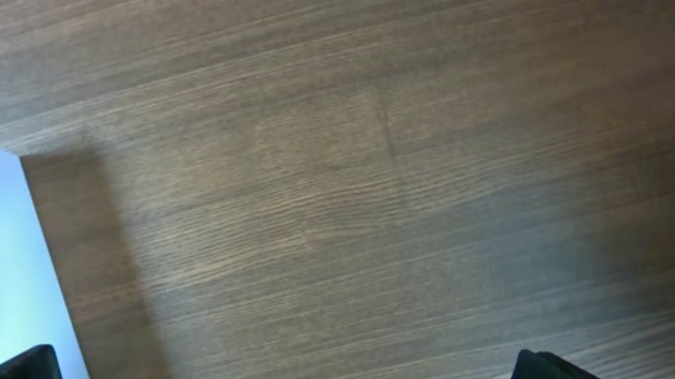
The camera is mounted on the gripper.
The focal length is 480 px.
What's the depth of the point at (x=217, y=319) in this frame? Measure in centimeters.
Maybe 32.2 centimetres.
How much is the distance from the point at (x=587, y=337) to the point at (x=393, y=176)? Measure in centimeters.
Around 17.3 centimetres.
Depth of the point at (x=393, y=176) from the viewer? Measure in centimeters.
The depth is 34.5 centimetres.
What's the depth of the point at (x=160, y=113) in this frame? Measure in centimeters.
The camera is 34.0 centimetres from the point at (x=160, y=113).
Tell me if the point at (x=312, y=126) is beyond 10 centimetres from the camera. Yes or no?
Yes
